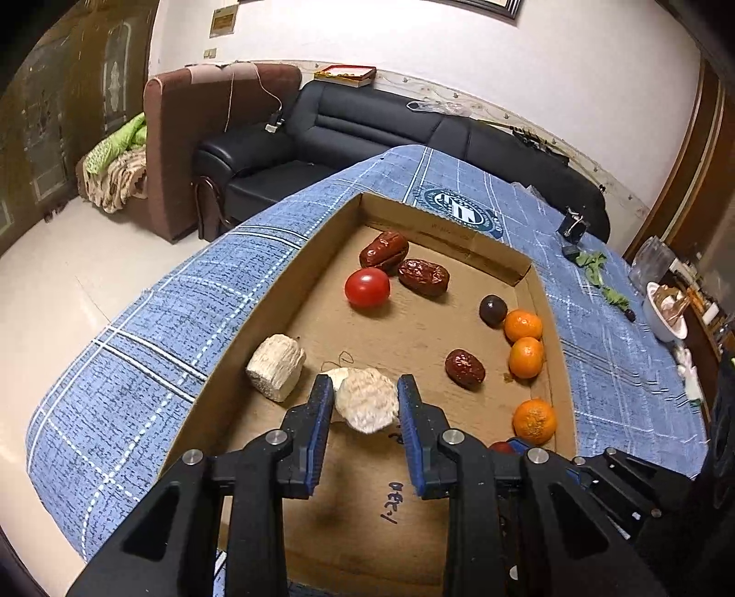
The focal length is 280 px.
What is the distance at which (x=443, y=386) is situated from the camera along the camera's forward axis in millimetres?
179

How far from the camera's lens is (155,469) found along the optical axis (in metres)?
0.10

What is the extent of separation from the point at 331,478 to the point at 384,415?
0.163 feet

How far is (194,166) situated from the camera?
108.4 centimetres

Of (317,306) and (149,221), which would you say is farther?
(149,221)

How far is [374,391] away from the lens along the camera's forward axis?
4.68 inches

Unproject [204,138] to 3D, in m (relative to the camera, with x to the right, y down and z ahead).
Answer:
(-0.792, -0.835, 1.033)

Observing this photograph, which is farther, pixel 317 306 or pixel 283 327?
pixel 317 306

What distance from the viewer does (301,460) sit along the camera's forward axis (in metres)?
0.07

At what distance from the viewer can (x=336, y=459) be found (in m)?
0.13

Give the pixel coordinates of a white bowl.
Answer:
(664, 312)

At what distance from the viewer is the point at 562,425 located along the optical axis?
147 millimetres

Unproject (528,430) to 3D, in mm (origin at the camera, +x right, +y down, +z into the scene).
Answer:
(105, 79, 150)

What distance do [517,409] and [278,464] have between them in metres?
0.16

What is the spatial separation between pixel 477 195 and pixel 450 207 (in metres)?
0.14

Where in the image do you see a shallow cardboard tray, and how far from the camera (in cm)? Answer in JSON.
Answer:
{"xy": [441, 232], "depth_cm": 28.2}

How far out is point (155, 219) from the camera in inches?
46.64

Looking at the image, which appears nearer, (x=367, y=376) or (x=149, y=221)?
(x=367, y=376)

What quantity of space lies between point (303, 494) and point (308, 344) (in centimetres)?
11.8
